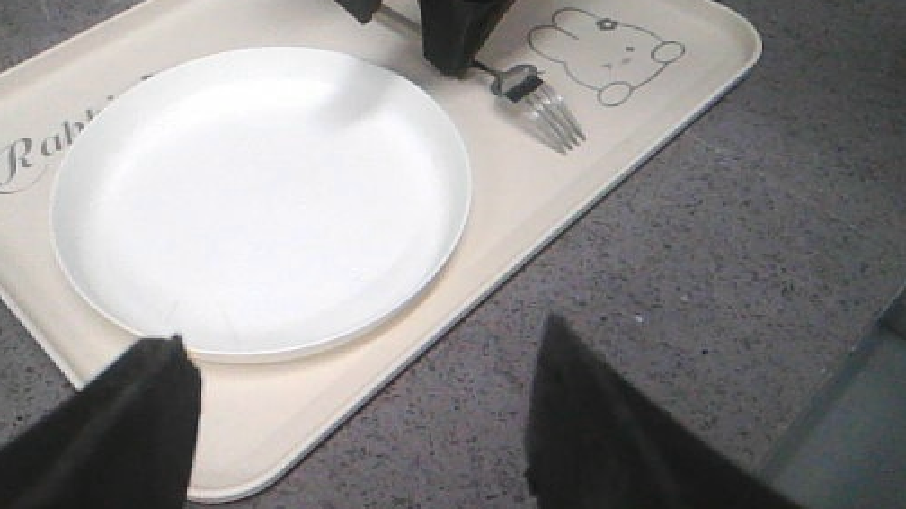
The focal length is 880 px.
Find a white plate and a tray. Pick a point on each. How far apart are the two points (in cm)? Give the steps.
White plate: at (261, 202), depth ~ 40.2 cm
Tray: at (640, 51), depth ~ 47.3 cm
Difference across the image ~ 21.1 cm
Depth difference = 47.3 - 40.2 = 7.1 cm
Total distance = sqrt(difference across the image**2 + depth difference**2) = sqrt(21.1**2 + 7.1**2) = 22.3 cm
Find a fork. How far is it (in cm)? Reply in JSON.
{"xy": [520, 85], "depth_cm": 43.5}
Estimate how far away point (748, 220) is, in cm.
39.3
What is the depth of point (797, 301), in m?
0.36
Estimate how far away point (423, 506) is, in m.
0.31
